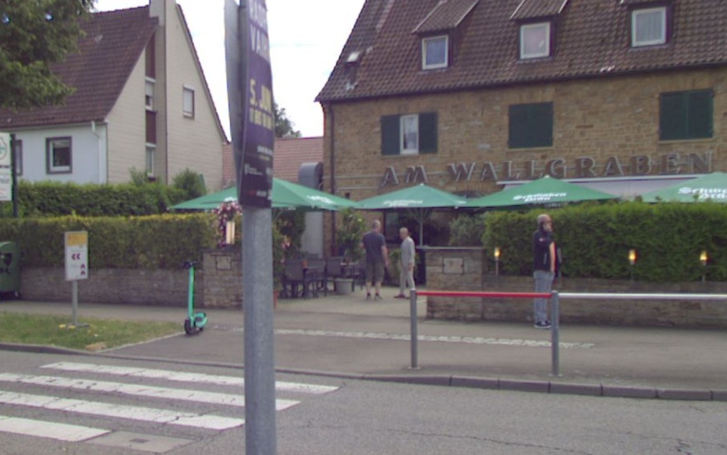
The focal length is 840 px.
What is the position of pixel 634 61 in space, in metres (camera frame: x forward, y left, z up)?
(27.49, -8.10, 4.88)

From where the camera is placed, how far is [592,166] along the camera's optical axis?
92.3ft

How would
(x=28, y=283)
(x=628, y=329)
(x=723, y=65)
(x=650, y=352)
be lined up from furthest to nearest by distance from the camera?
(x=723, y=65) → (x=28, y=283) → (x=628, y=329) → (x=650, y=352)

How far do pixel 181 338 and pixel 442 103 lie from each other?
19221 millimetres

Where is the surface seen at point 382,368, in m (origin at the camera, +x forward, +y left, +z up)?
(10.00, -0.21, -1.62)

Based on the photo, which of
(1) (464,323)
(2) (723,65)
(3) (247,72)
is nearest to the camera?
(3) (247,72)

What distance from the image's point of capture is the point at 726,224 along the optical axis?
14213 mm

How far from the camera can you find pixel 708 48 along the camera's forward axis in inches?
1072

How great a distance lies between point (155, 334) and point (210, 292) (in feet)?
15.2

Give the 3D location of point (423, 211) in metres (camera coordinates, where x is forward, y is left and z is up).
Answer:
(27.36, -1.80, 0.49)

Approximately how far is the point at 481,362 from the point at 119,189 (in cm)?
1913

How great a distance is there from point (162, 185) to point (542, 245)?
58.7 ft

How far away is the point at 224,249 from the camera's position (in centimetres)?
1764

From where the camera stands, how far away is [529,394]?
897cm

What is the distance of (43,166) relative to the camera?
3258 centimetres

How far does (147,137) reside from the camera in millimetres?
35015

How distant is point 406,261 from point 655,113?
36.8 ft

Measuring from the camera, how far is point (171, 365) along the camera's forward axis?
407 inches

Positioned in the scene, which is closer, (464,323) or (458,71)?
(464,323)

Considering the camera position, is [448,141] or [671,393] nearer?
[671,393]

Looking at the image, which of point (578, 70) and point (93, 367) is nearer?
point (93, 367)

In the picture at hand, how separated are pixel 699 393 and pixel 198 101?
1275 inches

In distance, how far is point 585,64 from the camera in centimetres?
2826
